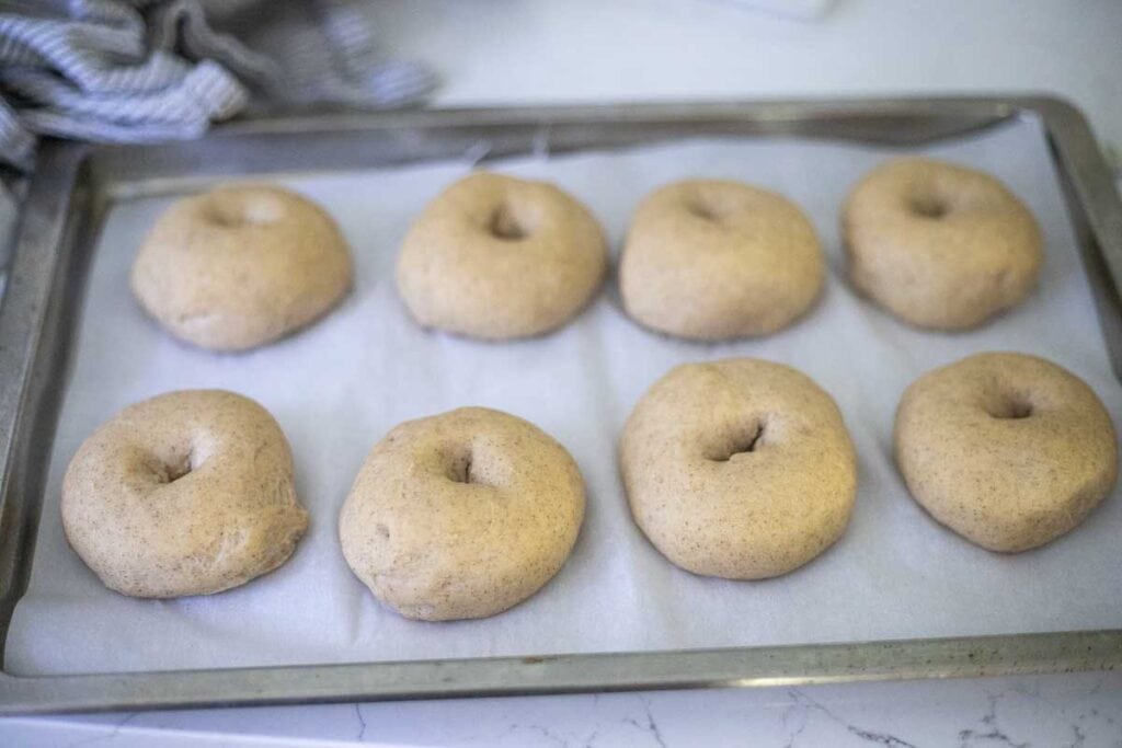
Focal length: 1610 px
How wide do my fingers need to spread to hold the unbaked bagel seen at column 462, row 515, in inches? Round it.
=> 4 inches.
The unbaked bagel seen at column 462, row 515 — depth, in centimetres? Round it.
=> 59 centimetres.
